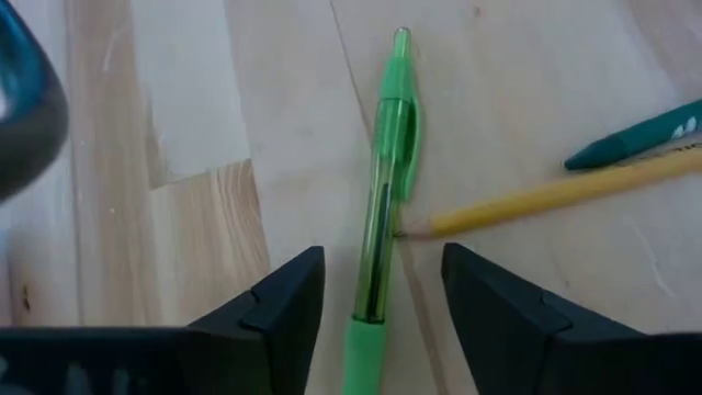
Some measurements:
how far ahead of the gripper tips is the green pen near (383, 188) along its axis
0.011m.
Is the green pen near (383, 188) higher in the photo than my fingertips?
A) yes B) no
A
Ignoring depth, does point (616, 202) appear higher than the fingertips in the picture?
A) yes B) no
A
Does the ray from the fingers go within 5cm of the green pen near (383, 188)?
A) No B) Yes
B
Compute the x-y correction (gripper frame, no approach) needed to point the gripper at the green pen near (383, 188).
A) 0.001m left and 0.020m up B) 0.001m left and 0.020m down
A
